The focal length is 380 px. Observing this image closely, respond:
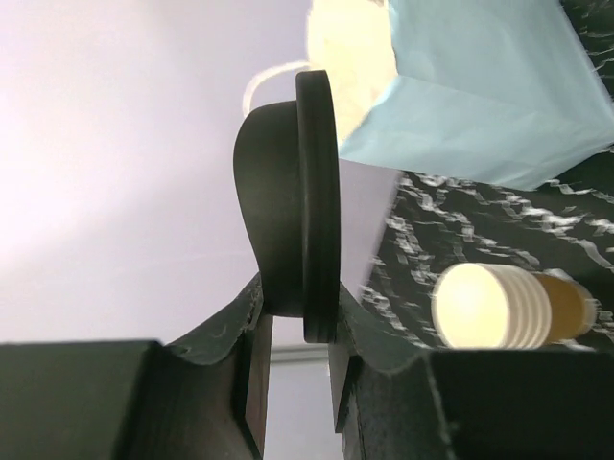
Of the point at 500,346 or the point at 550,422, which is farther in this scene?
the point at 500,346

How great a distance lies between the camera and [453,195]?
22.37 inches

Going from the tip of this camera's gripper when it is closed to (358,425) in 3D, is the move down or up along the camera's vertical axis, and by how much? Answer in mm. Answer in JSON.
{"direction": "down", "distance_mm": 18}

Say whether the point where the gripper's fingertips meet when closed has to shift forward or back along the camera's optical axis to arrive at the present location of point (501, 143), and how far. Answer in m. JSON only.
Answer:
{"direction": "forward", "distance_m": 0.191}

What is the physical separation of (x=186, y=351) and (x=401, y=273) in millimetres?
638

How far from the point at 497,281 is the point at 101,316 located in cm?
59.7

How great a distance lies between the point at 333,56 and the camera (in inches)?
16.05

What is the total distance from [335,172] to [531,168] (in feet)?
1.238

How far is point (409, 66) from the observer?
0.263 metres

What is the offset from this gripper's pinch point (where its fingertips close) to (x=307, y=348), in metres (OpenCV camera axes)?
(0.000, 0.226, 0.648)

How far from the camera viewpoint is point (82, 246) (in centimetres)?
56.0

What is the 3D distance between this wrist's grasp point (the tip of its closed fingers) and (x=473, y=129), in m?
0.247

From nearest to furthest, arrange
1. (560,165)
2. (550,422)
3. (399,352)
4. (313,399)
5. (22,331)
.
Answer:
(550,422), (399,352), (560,165), (22,331), (313,399)

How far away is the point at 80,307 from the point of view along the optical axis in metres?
0.599

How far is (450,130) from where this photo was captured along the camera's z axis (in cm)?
31.7

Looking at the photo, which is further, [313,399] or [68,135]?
[313,399]

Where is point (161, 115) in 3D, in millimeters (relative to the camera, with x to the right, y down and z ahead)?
(-205, -165, 519)

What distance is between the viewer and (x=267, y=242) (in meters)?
0.096

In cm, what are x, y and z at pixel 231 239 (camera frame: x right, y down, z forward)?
(-13.0, 0.9, 63.6)

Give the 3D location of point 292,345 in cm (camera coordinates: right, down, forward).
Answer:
(-3.4, 23.6, 78.6)

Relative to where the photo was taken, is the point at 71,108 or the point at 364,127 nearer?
the point at 364,127

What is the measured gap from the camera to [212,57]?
0.509 metres

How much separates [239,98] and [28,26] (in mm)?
256

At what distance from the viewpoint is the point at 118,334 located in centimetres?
64.4

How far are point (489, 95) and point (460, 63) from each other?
3.4cm

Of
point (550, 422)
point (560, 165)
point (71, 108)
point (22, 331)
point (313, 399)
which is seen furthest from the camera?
point (313, 399)

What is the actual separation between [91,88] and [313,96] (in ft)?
1.639
